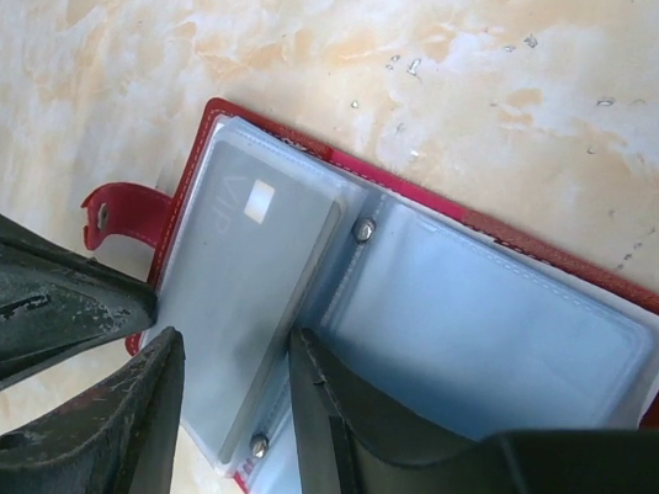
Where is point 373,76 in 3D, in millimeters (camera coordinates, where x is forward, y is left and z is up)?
(152, -12, 47)

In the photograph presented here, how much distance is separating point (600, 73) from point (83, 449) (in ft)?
0.392

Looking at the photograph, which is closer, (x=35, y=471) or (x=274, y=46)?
(x=35, y=471)

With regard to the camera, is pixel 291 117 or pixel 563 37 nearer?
pixel 563 37

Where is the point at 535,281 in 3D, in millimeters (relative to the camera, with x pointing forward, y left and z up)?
(115, -41, -7)

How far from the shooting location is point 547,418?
0.362 ft

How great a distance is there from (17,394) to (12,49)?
215mm

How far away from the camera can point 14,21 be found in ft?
1.043

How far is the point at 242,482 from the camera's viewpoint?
15.9 centimetres

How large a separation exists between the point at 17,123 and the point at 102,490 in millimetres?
307

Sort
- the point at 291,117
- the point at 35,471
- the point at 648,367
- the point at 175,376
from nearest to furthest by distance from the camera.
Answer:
the point at 35,471 → the point at 648,367 → the point at 175,376 → the point at 291,117

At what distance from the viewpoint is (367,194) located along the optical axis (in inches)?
5.52

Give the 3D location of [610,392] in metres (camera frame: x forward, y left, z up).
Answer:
(0.105, -0.051, -0.027)

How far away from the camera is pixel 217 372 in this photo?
0.159m

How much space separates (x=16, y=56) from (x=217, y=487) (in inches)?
11.45

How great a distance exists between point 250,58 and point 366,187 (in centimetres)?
7.4

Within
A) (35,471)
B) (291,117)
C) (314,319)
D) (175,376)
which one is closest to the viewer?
(35,471)

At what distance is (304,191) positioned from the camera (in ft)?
0.471

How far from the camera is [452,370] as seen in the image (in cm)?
12.3

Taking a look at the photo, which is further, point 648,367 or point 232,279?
point 232,279

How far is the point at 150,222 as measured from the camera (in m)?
0.190

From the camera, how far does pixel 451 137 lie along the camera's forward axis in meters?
0.137

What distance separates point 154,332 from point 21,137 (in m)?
0.191
